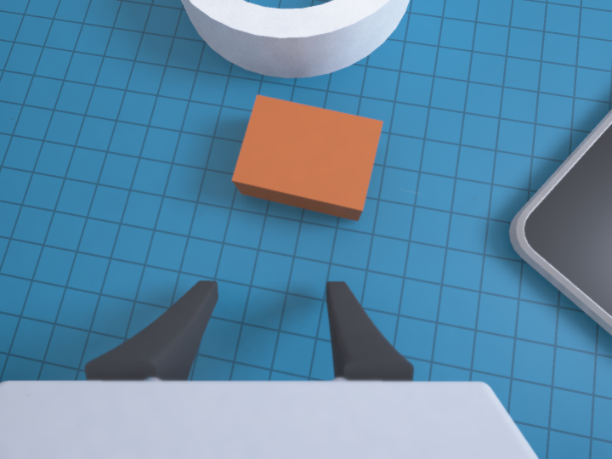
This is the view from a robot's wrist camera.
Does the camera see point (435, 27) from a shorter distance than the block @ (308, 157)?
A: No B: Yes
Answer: A
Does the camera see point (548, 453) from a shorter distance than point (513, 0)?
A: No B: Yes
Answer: B
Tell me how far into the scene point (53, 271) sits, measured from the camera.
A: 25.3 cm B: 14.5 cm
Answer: B
